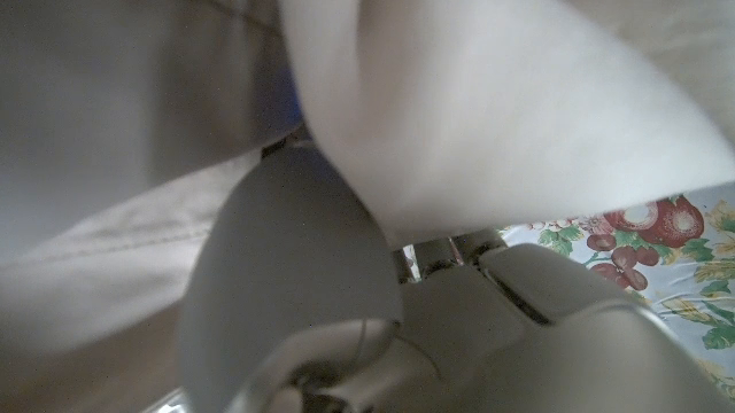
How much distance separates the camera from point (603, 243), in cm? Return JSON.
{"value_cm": 37.5}

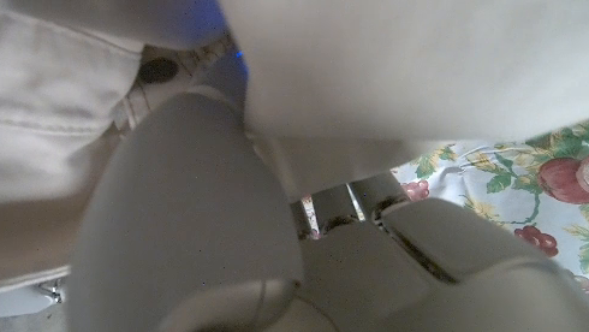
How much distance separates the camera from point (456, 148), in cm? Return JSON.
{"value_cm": 46.2}

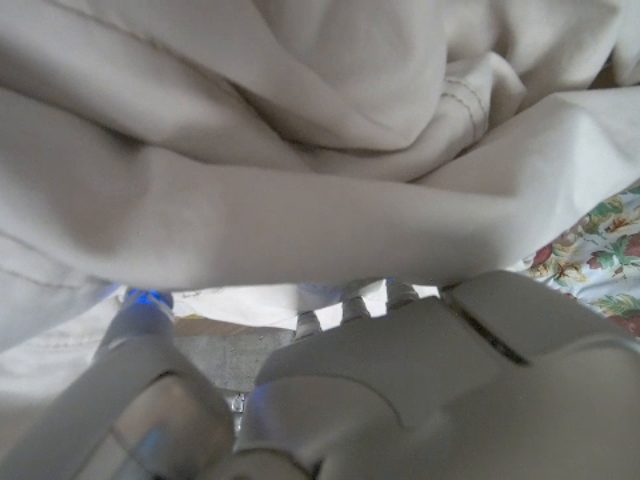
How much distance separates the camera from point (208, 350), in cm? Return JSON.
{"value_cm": 72.3}

